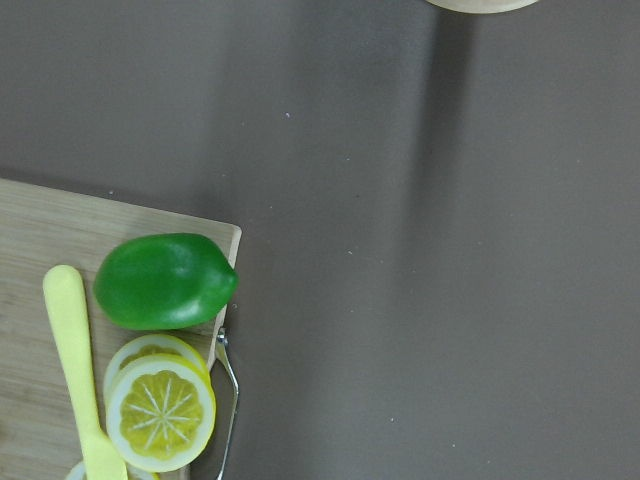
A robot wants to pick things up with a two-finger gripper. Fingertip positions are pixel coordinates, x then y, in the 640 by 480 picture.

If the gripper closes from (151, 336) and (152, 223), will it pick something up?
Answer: Yes

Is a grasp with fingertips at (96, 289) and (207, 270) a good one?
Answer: No

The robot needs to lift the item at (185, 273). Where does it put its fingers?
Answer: [[166, 216], [184, 345]]

